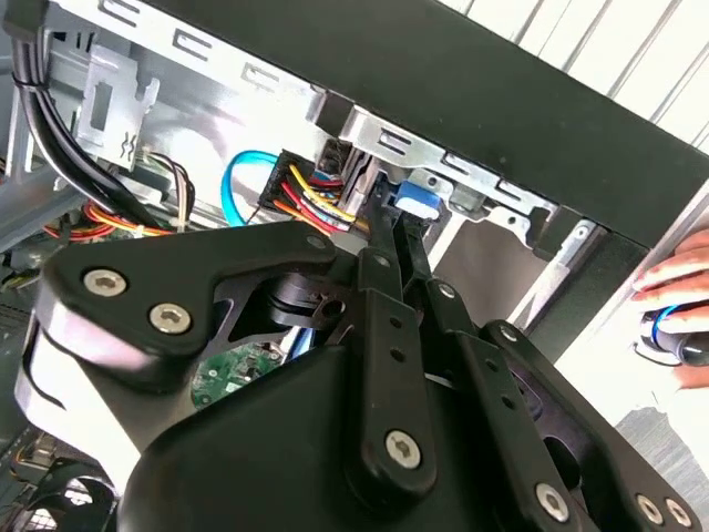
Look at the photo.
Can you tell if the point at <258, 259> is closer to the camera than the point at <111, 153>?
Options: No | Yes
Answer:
Yes
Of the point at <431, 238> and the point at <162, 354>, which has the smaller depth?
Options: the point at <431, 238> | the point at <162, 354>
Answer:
the point at <162, 354>
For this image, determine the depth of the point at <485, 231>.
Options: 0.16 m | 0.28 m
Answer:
0.28 m
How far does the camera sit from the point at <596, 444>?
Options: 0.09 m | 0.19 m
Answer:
0.09 m
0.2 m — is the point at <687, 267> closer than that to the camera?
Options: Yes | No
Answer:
No
